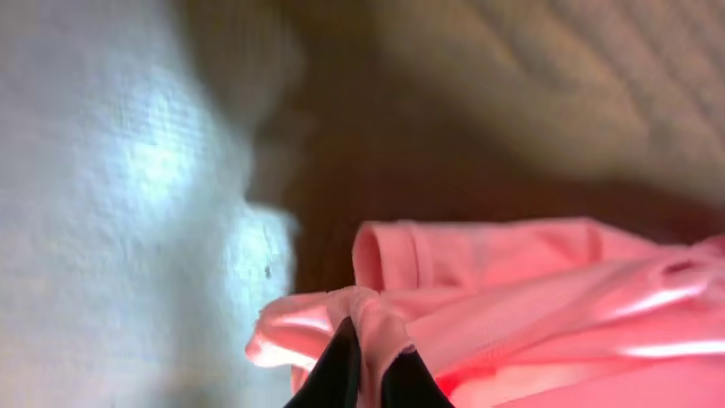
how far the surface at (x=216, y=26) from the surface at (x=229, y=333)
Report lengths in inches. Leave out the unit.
5.1
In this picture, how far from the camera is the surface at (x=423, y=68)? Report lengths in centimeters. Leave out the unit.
12.5
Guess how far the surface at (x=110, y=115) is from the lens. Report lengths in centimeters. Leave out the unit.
10.7
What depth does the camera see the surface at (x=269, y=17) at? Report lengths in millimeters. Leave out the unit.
104
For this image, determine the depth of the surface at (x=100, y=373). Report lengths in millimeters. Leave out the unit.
162
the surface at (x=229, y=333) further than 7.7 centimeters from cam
Yes
